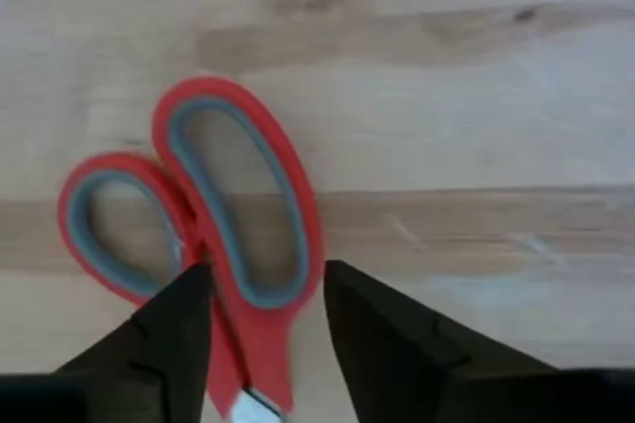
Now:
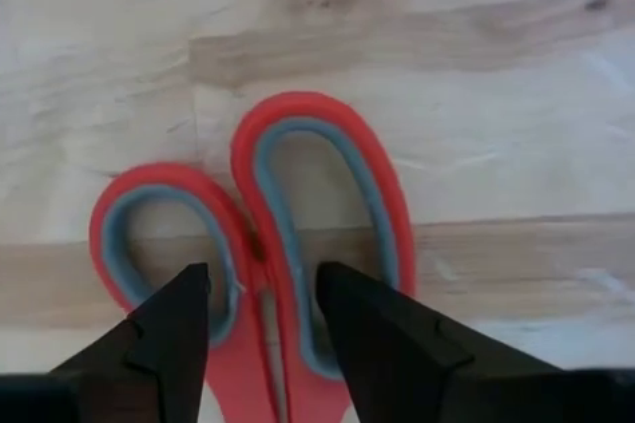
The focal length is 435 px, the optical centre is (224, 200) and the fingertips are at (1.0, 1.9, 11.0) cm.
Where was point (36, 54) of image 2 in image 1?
[70, 40]
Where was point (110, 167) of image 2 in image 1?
[126, 134]
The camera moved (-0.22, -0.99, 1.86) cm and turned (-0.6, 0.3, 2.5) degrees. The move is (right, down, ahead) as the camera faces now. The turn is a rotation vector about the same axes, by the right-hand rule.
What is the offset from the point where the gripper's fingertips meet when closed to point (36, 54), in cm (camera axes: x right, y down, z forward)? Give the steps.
Match in image 1: (70, 40)
Lens distortion: small
With the camera's turn undone = (70, 40) rotated by (0.6, -0.3, -2.5) degrees = (60, 41)
Disparity in x = 60 - 36 = 24 px
Pixels from centre = 60 - 224 = -164 px
Depth = (focal length * move right - pixels from centre * move ahead) / disparity = (435 * (-0.22) - (-164) * 1.86) / 24 = (-95.7 - (-305.04)) / 24 = 209.34 / 24 = 8.7 cm
Right of the camera = (x - centre x) * depth / focal length = (36 - 224) * 8.7 / 435 = -3.8 cm
Down from the camera = (y - centre y) * depth / focal length = (54 - 200) * 8.7 / 435 = -2.9 cm
From the fingertips = (right, down, depth) - fingertips = (-3.8, -2.9, 8.7) - (1.0, 1.9, 11.0) = (-4.8, -4.8, -2.3) cm
Between the fingers? no
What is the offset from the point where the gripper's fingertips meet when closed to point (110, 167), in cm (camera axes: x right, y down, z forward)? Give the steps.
Match in image 1: (126, 134)
Lens distortion: small
With the camera's turn undone = (126, 134) rotated by (0.6, -0.3, -2.5) degrees = (121, 134)
Disparity in y = 134 - 167 = -33 px
Pixels from centre = 134 - 200 = -66 px
Depth = (focal length * move down - pixels from centre * move ahead) / disparity = (435 * (-0.99) - (-66) * 1.86) / (-33) = (-430.65 - (-122.76)) / (-33) = -307.89 / (-33) = 9.3 cm
Right of the camera = (x - centre x) * depth / focal length = (110 - 224) * 9.3 / 435 = -2.4 cm
Down from the camera = (y - centre y) * depth / focal length = (167 - 200) * 9.3 / 435 = -0.7 cm
From the fingertips = (right, down, depth) - fingertips = (-2.4, -0.7, 9.3) - (1.0, 1.9, 11.0) = (-3.4, -2.6, -1.7) cm
Between the fingers? no
